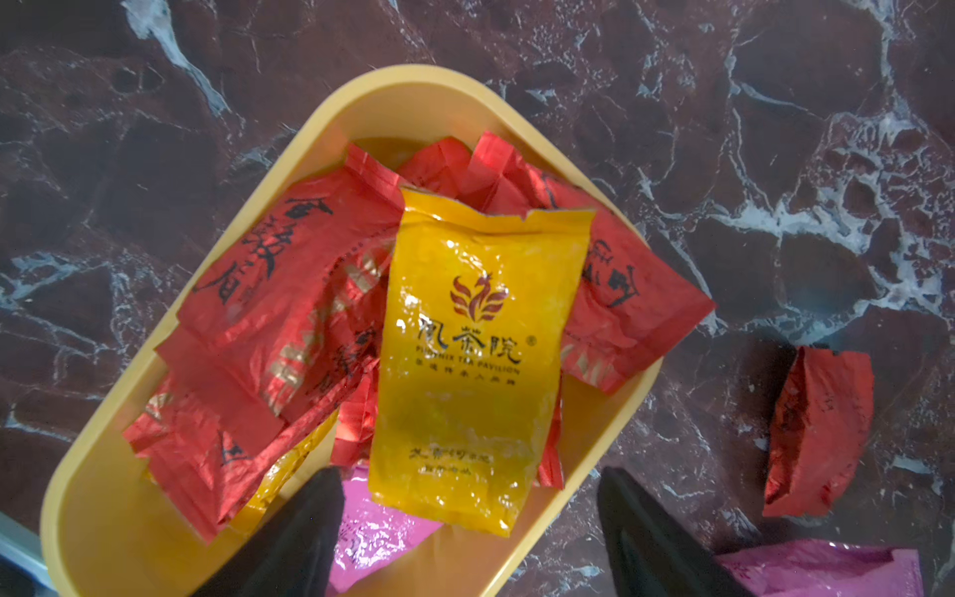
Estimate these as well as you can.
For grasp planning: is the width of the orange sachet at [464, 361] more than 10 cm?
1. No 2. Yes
1. No

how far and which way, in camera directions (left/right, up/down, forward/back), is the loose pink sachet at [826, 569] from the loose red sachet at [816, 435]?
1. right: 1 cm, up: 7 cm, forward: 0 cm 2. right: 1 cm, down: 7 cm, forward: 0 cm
2. right: 1 cm, down: 7 cm, forward: 0 cm

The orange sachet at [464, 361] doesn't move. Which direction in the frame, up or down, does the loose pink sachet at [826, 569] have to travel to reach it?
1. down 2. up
2. up

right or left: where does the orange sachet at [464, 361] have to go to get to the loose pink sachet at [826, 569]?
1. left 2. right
2. right

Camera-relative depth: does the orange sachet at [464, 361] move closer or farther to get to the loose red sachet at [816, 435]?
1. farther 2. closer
1. farther

